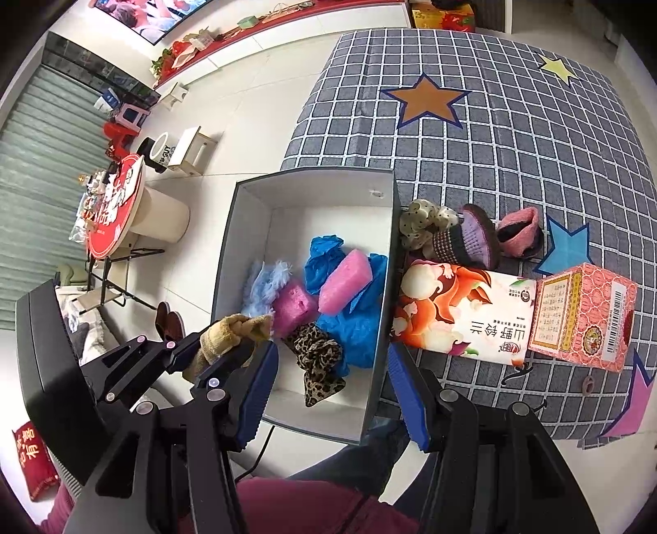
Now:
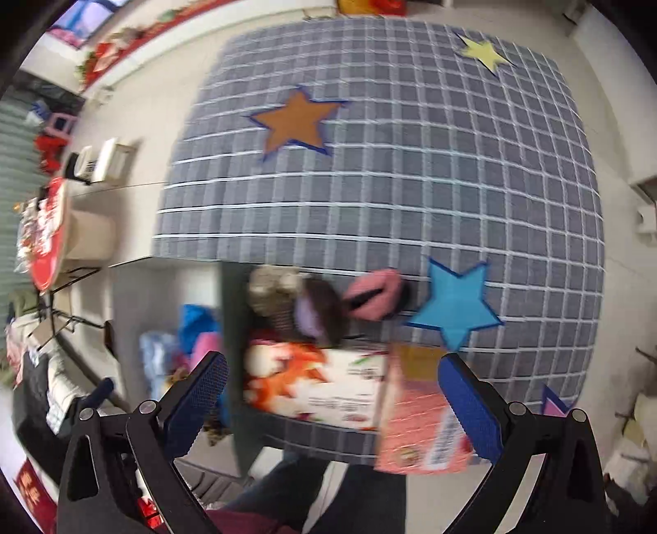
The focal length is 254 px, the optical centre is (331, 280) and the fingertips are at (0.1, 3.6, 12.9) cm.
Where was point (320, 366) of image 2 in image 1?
[483, 285]
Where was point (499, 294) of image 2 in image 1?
[599, 254]
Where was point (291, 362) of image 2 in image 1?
[455, 281]
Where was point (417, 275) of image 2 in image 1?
[542, 229]
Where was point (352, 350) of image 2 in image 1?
[508, 274]
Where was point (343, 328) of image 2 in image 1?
[497, 257]
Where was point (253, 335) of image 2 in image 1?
[410, 259]
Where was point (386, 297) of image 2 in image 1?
[533, 229]
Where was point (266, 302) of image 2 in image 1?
[421, 233]
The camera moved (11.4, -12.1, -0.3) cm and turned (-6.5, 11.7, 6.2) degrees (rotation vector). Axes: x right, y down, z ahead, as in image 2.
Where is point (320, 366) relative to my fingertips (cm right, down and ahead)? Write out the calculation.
In image 1: (483, 285)
Lens distortion: significant, but it mostly cancels in the depth
With the camera's turn undone = (483, 285) rotated by (6.5, -11.7, -6.2) degrees = (419, 244)
Parallax in y = 244 − 366 = -122 px
Pixels from centre = 244 − 280 = -36 px
Depth = (focal length × move down − pixels from centre × move ahead) ÷ parallax = (254 × (-12.1) − (-36) × (-0.3)) ÷ (-122) = (-3073.4 − 10.8) ÷ (-122) = -3084.2 ÷ (-122) = 25.3 cm
Right of the camera ≈ -1.2 cm
Down from the camera ≈ 8.8 cm
Offset = (right, down, depth) − fingertips = (-1.2, 8.8, 25.3) − (0.1, 3.6, 12.9) = (-1.3, 5.2, 12.4) cm
If I closed now, would that point be between the fingertips? no
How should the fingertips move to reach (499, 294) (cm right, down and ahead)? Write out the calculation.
In image 1: (599, 254)
Lens distortion: too large to triangulate
Estimated depth ≈ 27.1 cm
Right of the camera ≈ 21.4 cm
Down from the camera ≈ 1.8 cm
Offset = (right, down, depth) − fingertips = (21.4, 1.8, 27.1) − (0.1, 3.6, 12.9) = (21.3, -1.8, 14.2) cm
If I closed now, would that point be between the fingertips? no
